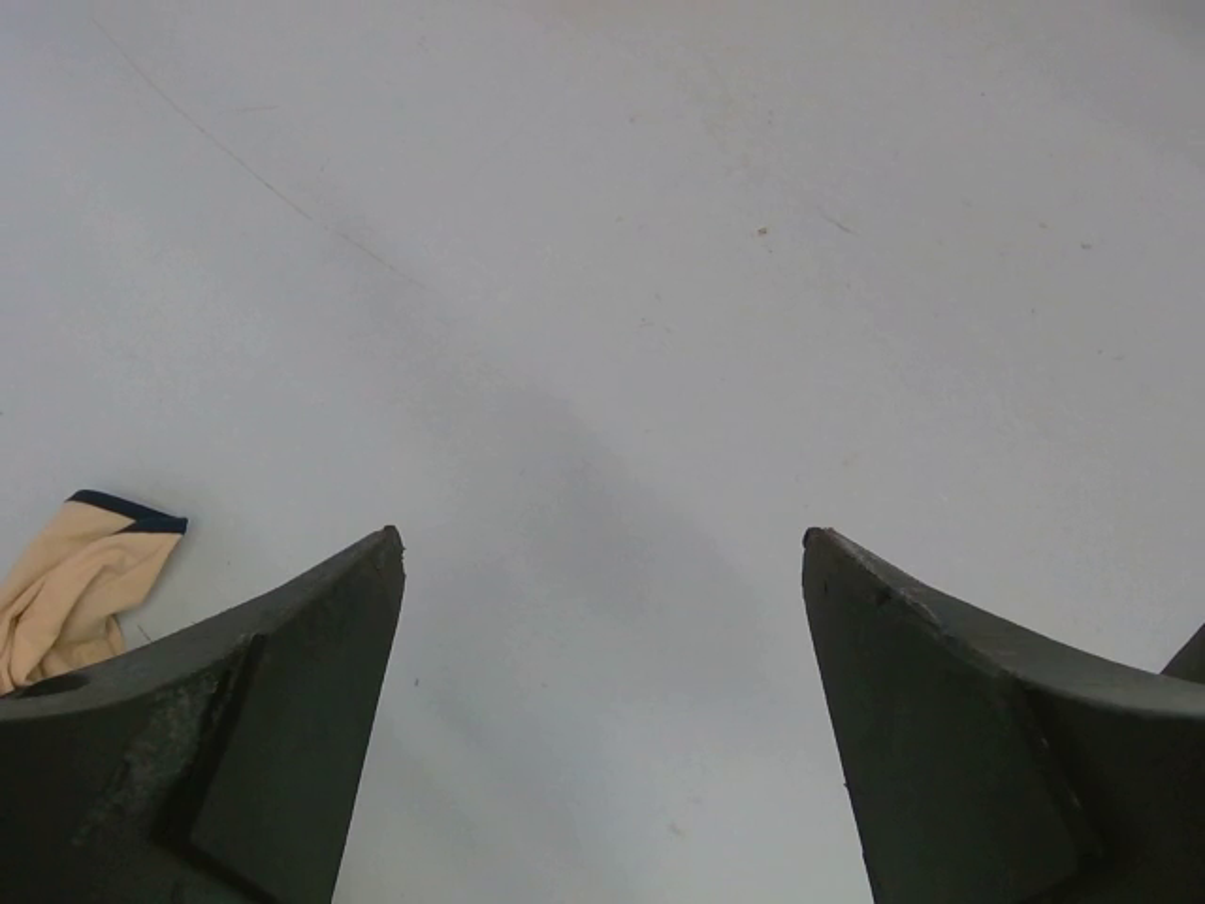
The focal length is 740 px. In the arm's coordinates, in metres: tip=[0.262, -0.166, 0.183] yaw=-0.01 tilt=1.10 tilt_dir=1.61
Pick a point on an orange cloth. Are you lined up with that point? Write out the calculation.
Orange cloth: at (98, 556)
Where the gripper would land if lowered vertically: (645, 585)
Offset right in the picture ≈ -0.226 m
Offset up in the picture ≈ 0.013 m
Picture right, in the arm's axes = (cos(yaw), sin(yaw)) = (cos(-0.01), sin(-0.01)) = (1.000, -0.010)
Picture up, in the arm's axes = (-sin(yaw), cos(yaw)) = (0.010, 1.000)
Move = offset right · picture right + offset up · picture up = -0.226 · (1.000, -0.010) + 0.013 · (0.010, 1.000) = (-0.226, 0.015) m
Target = tip + move = (0.262, -0.166) + (-0.226, 0.015) = (0.036, -0.151) m
Length of the move = √((-0.226)² + 0.015²) = 0.226 m
Lined up (within 0.02 m)? 0.226 ≥ 0.02, so no
